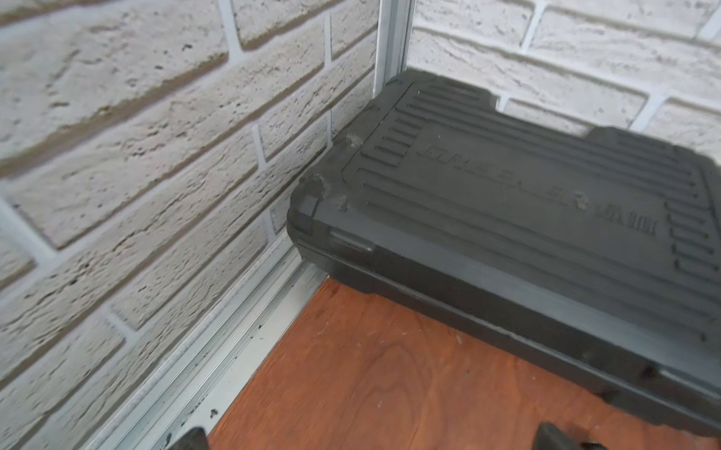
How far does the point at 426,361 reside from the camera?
0.261m

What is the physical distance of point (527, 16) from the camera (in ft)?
1.160

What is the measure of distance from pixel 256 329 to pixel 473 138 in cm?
26.6

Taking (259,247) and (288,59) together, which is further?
(259,247)

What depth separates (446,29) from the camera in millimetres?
400

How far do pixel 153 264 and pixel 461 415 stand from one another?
0.245 meters

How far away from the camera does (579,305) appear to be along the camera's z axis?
21.1 centimetres

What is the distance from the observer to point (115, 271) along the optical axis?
0.213 metres

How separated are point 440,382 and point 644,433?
155 mm

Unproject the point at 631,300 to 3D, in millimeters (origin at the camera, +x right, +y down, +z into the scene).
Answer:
(185, 49, 213)

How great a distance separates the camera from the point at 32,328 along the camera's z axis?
0.597ft

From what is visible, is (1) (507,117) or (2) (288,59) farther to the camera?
(1) (507,117)

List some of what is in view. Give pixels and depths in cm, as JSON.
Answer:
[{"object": "black tool case", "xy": [522, 231], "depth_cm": 25.0}]

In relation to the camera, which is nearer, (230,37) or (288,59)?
(230,37)

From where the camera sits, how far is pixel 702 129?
13.13 inches

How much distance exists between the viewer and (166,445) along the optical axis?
23.2 cm

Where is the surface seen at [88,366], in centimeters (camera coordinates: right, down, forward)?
(-18.1, 8.9, 22.3)

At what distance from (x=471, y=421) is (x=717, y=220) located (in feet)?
0.870
